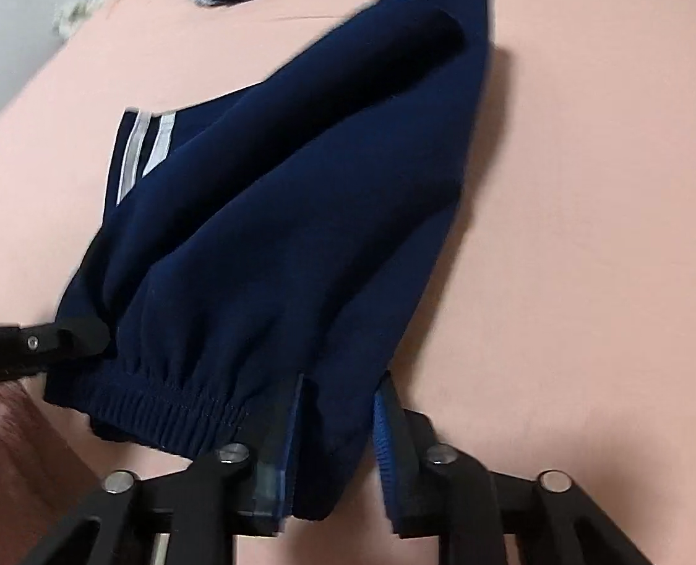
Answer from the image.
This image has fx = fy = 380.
How far does the camera sit from the spot at pixel <300, 184> (m)? Digits only.
0.145

What's the camera depth reading for the spot at pixel <415, 235> (m)? Digits only.
0.146

The spot at pixel <559, 64> or the spot at pixel <205, 372>, which one's closer?
spot at pixel <205, 372>

If I'm looking through this camera, how far away is the spot at pixel <245, 5> (m)? Digits only.
0.346

farther from camera: the spot at pixel <99, 122> than the spot at pixel <286, 554>? Return a boolean.
true

What's the straight distance from the spot at pixel <205, 372> over to the spot at pixel <300, 184> (m)? Digits only.
0.083

What is the true 3D distance from the spot at pixel <99, 122> to the spot at pixel <559, 64> (m)? Digits only.
0.423

